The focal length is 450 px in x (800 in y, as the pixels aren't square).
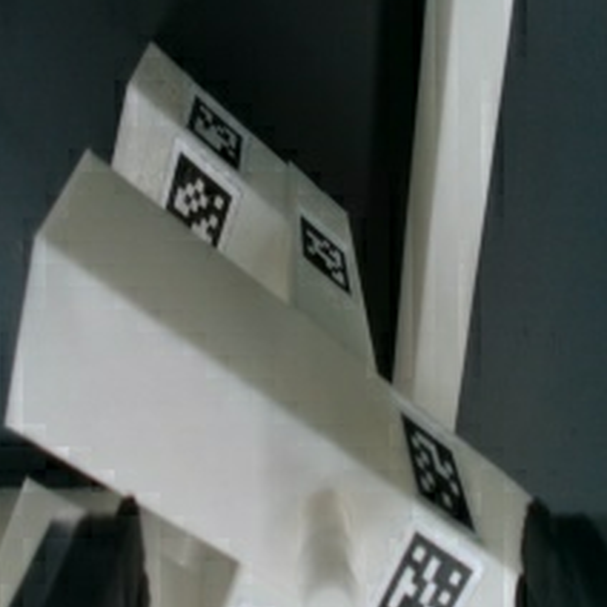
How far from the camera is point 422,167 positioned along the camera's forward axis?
0.183 metres

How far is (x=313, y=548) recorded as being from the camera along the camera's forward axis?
0.357 feet

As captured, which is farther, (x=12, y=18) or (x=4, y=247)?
(x=4, y=247)

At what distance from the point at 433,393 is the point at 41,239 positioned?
153 mm

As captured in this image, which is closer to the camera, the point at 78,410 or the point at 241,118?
the point at 78,410

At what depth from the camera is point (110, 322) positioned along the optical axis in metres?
0.097

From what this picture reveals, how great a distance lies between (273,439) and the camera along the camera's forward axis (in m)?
0.109

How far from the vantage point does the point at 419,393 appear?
0.195 meters

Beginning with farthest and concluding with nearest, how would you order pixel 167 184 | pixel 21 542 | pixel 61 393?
1. pixel 167 184
2. pixel 21 542
3. pixel 61 393

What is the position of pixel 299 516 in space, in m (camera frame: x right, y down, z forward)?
(-0.001, 0.031, 0.116)

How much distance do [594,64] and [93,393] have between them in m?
0.203

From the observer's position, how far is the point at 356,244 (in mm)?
208

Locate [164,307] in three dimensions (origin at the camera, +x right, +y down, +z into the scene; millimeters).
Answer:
(-31, 1, 102)

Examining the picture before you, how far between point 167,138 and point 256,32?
0.046 meters

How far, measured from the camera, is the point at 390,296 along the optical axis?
0.217m

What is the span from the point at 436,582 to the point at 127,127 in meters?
0.128

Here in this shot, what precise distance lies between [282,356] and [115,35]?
11.2cm

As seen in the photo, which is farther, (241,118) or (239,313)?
(241,118)

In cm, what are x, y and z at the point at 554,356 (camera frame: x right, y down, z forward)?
(12.8, 1.5, 23.2)

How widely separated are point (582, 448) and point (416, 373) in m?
0.123

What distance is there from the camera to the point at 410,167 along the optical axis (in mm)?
199

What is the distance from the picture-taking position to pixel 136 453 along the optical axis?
0.108m

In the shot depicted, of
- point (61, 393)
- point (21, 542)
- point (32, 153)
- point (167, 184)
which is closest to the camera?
point (61, 393)
